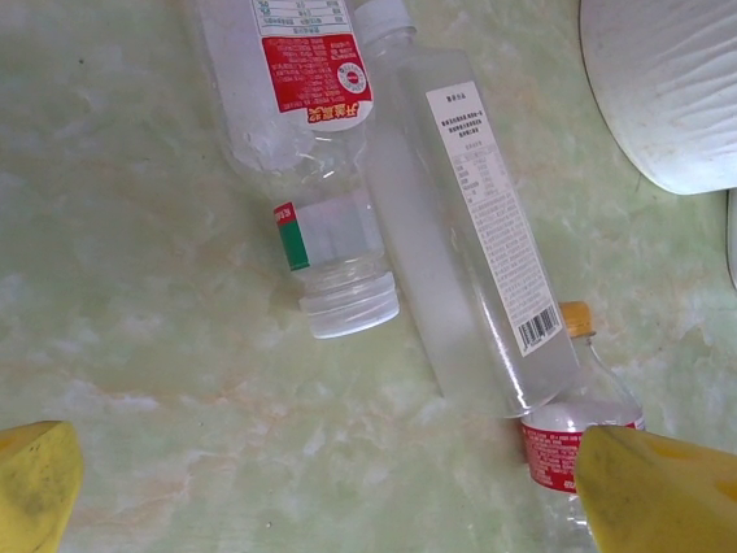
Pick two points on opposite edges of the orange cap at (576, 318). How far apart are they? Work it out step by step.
True span ≈ 1.8 cm
Edges: (573, 302), (581, 335)
Apparent span = √((581 - 573)² + (335 - 302)²) = 34 px
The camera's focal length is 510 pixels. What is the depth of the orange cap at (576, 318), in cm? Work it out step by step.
Distance = focal length · true span / apparent span = 510 · 1.8 / 34 = 27.0 cm
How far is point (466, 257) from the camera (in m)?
0.23
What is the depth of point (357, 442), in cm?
24.6
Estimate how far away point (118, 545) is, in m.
0.19
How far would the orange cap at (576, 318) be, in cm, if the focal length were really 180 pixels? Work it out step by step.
Distance = focal length · true span / apparent span = 180 · 1.8 / 34 = 9.5 cm
